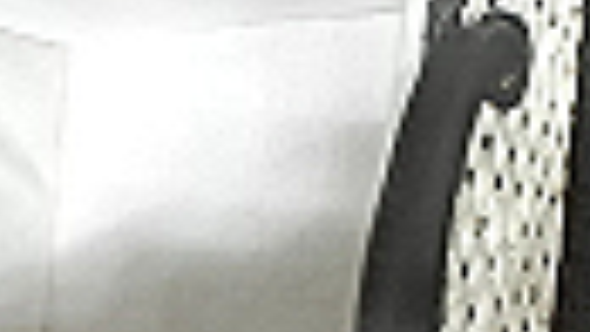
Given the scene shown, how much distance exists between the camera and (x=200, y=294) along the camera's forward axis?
15.88 inches

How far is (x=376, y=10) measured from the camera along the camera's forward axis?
338 mm

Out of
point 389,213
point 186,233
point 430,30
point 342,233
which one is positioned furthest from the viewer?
point 186,233

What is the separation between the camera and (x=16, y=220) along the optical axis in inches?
18.40

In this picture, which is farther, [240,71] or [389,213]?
[240,71]

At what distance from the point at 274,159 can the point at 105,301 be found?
0.185 metres

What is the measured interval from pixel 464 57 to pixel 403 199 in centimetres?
4.2

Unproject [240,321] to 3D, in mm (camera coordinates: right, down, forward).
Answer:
(-34, 101, 382)

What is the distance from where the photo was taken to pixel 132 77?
459 millimetres

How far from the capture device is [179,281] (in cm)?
41.5

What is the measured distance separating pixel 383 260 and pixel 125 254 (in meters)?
0.362

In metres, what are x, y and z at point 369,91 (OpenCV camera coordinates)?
(0.043, -0.042, 0.339)

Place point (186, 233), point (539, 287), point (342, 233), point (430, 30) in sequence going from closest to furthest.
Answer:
point (430, 30), point (539, 287), point (342, 233), point (186, 233)

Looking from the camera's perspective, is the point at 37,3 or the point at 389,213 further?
the point at 37,3

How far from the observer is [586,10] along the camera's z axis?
29.7 cm

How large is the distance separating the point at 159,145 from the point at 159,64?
5.8 centimetres

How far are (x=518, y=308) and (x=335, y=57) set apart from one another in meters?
0.183

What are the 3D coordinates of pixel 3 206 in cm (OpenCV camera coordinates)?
(-21.0, 3.1, 45.7)

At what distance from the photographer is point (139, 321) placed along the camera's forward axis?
0.435 m

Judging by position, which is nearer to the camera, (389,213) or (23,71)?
(389,213)

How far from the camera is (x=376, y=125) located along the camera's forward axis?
1.093ft

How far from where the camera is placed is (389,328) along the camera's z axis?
11.6cm

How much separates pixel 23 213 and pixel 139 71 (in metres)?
0.140
